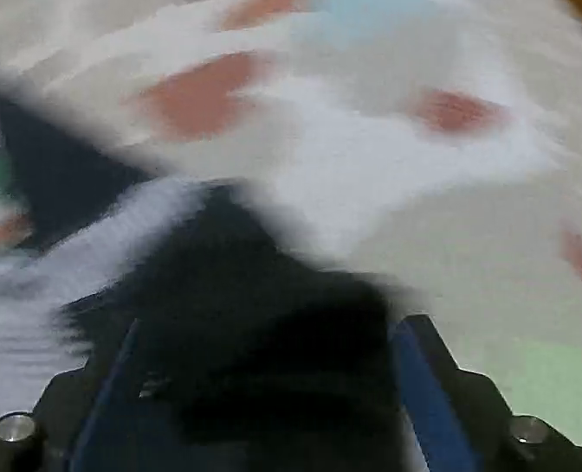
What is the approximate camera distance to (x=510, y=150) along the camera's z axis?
0.258 m

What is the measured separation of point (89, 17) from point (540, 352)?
0.499 meters

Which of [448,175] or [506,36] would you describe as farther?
[506,36]

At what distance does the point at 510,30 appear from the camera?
12.39 inches

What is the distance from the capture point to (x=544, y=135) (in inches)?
10.24

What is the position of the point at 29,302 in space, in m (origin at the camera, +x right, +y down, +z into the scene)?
(-0.134, 0.037, 0.251)

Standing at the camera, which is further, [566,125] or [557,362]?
[566,125]

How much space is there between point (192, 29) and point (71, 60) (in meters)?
0.121

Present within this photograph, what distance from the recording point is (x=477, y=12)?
1.074 ft

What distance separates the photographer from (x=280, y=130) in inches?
11.95

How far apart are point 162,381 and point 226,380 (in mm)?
26

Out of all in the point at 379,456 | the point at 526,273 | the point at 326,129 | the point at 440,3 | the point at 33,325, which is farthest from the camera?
the point at 440,3

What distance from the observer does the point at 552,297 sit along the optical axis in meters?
0.206

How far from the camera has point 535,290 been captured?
0.211m

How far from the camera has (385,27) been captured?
334 mm

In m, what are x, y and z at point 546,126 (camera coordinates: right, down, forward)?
(0.141, -0.057, 0.264)

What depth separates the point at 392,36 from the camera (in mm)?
326

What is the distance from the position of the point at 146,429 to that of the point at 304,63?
24.6 cm

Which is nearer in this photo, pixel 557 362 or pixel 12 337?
pixel 557 362

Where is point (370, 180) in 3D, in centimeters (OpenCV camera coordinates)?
(4.0, -2.8, 26.6)

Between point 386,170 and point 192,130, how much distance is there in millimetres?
128

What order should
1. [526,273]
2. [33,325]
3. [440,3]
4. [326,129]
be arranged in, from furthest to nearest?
[440,3] → [326,129] → [33,325] → [526,273]

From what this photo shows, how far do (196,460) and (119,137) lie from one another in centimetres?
23.1
